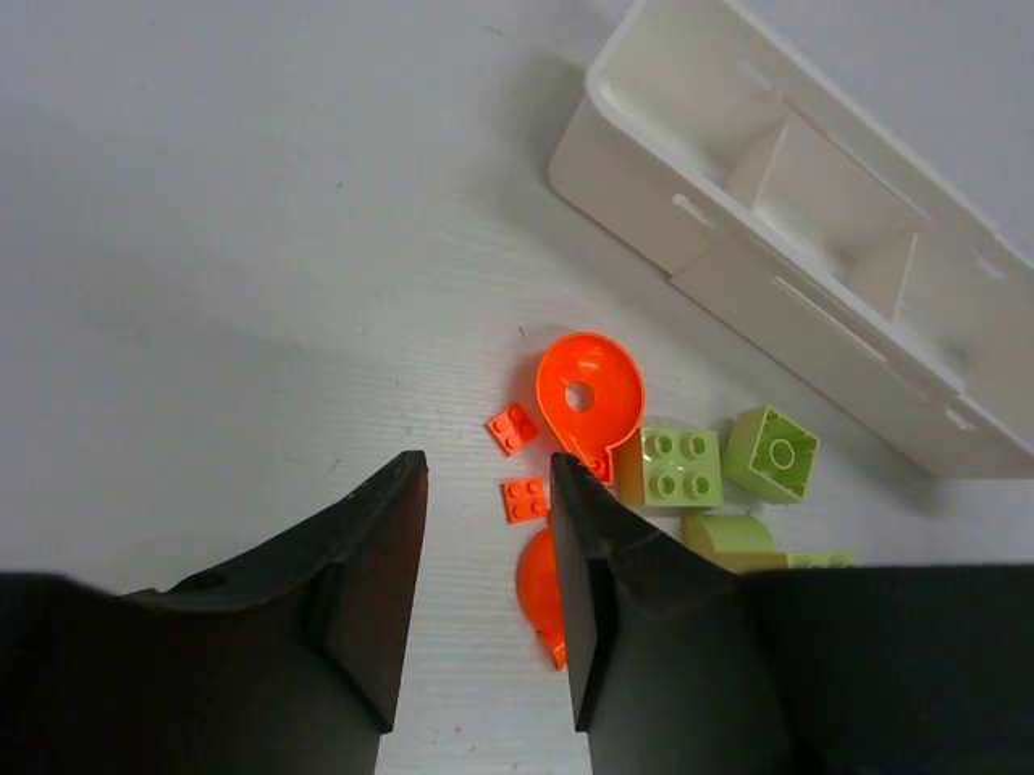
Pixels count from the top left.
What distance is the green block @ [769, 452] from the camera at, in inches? 10.5 inches.
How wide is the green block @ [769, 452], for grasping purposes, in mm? 37 millimeters.
